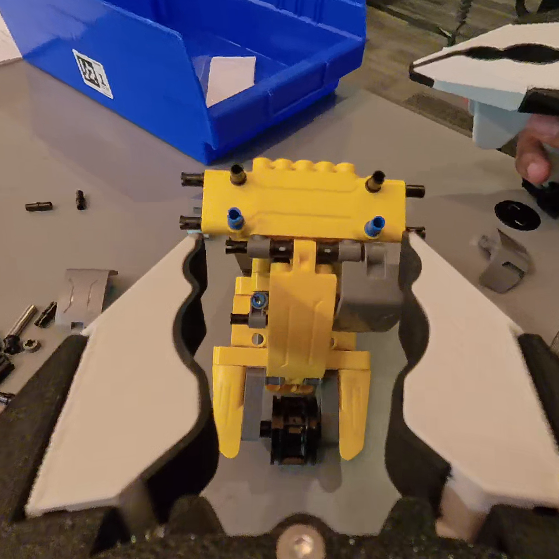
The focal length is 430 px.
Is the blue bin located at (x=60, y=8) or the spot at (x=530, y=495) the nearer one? Going with the spot at (x=530, y=495).
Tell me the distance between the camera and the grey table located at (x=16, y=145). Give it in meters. The depth is 0.356 meters.
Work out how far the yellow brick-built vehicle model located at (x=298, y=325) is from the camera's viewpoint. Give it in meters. Roughly 0.155 meters from the viewpoint.
